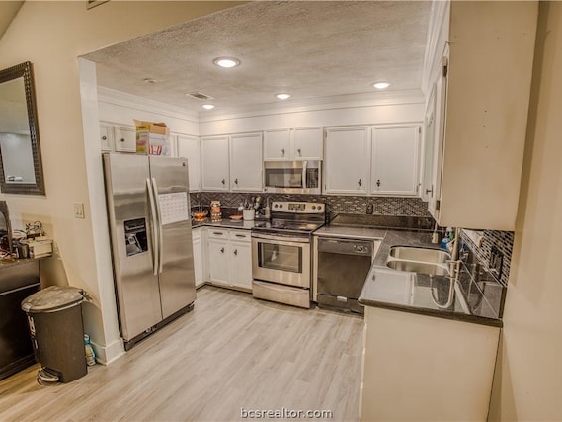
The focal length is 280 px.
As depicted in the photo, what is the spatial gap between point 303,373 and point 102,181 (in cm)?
219

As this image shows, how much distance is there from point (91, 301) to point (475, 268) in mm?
2847

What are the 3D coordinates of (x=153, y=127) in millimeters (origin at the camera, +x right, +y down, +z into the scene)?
(-1182, -771, 2651)

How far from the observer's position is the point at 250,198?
4.20 m

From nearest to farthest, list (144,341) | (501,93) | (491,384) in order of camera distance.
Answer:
1. (501,93)
2. (491,384)
3. (144,341)

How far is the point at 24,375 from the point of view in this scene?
7.37 feet

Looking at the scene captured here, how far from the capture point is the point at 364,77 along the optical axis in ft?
8.51

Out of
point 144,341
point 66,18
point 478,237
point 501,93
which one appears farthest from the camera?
point 144,341

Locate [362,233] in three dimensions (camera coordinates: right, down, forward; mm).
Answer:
(903, 250, 3088)

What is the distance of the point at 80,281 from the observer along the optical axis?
238cm

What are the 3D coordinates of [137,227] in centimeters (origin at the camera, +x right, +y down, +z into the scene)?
(-125, 15, 249)

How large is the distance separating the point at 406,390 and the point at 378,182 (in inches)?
84.9

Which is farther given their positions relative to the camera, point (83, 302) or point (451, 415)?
point (83, 302)

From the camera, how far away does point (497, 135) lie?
1.11 m

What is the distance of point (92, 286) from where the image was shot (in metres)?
2.32

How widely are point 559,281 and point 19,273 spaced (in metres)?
3.28

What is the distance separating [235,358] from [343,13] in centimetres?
257

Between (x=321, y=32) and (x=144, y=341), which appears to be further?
(x=144, y=341)

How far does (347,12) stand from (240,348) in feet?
8.57

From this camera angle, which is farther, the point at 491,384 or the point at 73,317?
the point at 73,317

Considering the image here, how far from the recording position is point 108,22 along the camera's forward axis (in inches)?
74.9

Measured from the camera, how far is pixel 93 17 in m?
1.97

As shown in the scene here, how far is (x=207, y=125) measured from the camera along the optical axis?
4.13 metres
